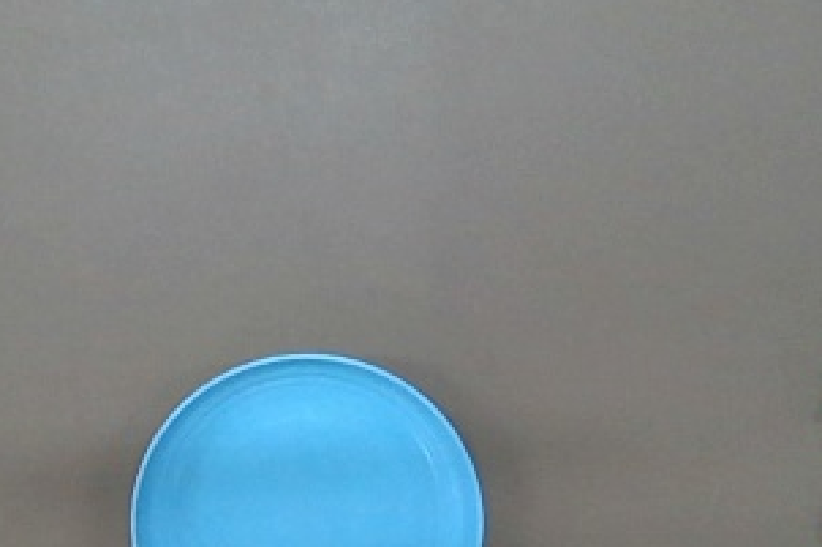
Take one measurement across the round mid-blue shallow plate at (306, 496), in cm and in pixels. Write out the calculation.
True size ≈ 19.7 cm
Edges: (132, 522), (483, 522)
Apparent size = 483 - 132 = 351 px
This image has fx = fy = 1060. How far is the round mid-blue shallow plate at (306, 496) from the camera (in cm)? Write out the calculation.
Distance = focal length · true size / apparent size = 1060 · 19.7 / 351 = 59.5 cm
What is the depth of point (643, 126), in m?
0.577
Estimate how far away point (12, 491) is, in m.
0.615
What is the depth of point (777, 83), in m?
0.573
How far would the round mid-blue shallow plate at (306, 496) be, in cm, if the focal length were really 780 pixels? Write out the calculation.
Distance = focal length · true size / apparent size = 780 · 19.7 / 351 = 43.8 cm
